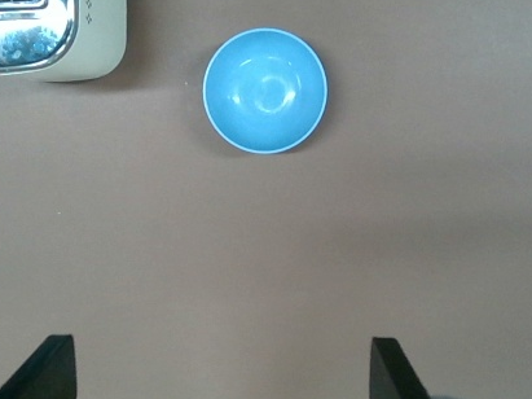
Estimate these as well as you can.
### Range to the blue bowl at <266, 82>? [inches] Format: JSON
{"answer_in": 23}

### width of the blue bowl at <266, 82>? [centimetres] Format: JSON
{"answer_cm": 14}

